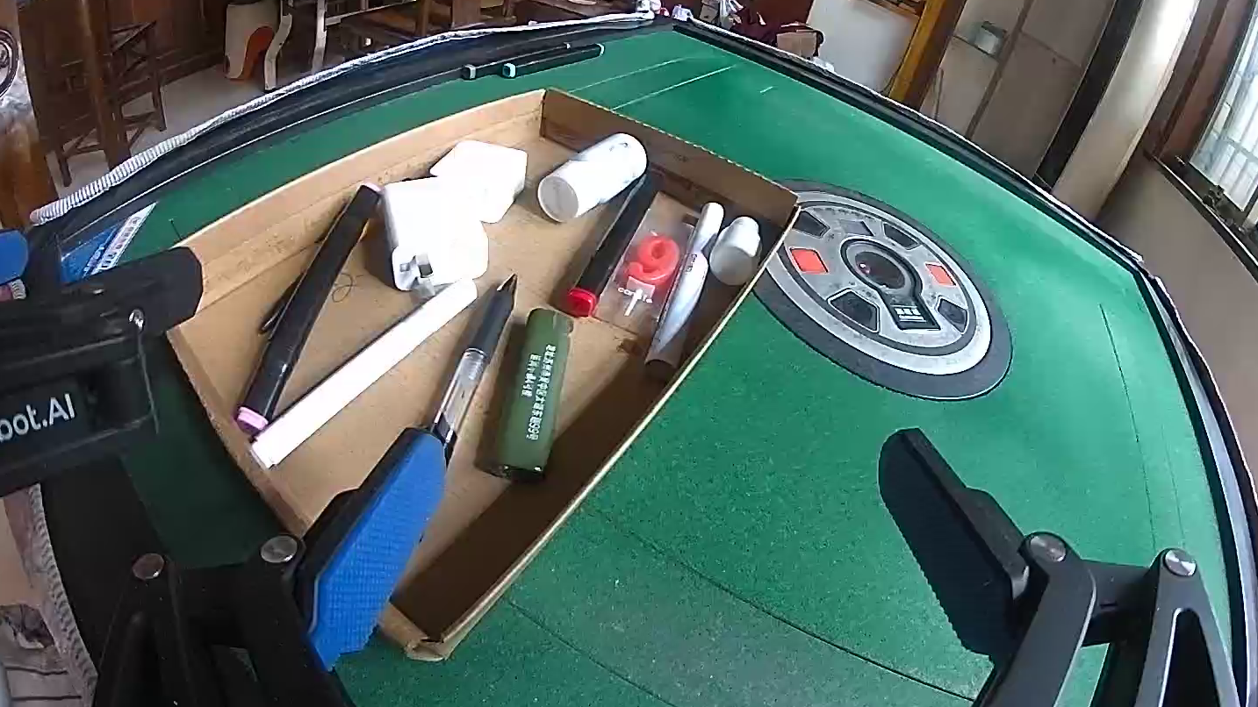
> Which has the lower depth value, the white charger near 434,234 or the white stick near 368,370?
The white stick.
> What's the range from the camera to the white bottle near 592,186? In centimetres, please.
29.5 centimetres.
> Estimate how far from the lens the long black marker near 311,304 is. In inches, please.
7.6 inches.
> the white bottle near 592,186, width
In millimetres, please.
34 millimetres.
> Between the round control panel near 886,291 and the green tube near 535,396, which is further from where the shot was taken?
The round control panel.
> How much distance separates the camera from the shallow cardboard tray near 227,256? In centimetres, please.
19.7 centimetres.
